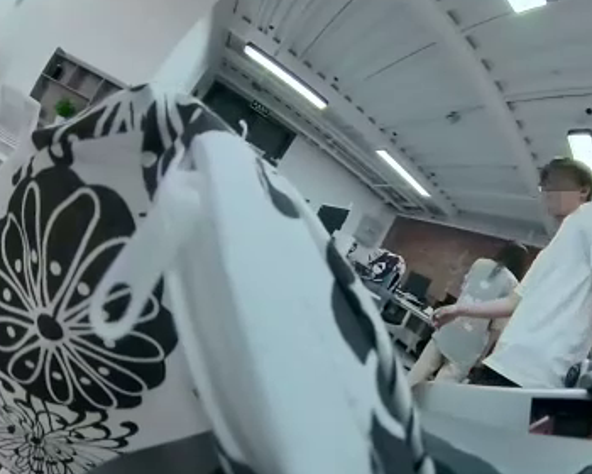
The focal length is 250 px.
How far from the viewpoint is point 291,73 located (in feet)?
9.293

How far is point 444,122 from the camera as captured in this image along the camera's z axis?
2619 mm

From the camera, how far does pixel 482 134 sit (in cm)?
233.0

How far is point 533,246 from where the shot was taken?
2.861 metres

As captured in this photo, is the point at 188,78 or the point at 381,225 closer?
the point at 188,78

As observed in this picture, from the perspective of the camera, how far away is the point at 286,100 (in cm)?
426.9

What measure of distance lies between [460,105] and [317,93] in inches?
65.74

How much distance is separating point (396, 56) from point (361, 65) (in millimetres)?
514

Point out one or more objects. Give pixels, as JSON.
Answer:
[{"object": "fabric", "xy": [247, 315]}]

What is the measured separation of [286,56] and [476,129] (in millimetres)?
2511

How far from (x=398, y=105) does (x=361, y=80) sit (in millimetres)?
557

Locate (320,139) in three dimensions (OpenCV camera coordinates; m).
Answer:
(0.417, -1.816, 4.649)

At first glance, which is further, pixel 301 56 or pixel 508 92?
pixel 301 56

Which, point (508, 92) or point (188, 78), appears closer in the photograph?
point (508, 92)

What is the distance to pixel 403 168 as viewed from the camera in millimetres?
3688

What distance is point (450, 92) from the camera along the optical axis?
2134 millimetres

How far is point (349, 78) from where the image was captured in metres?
2.964

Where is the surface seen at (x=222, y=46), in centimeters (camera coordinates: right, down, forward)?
(-113.1, -272.6, 330.8)
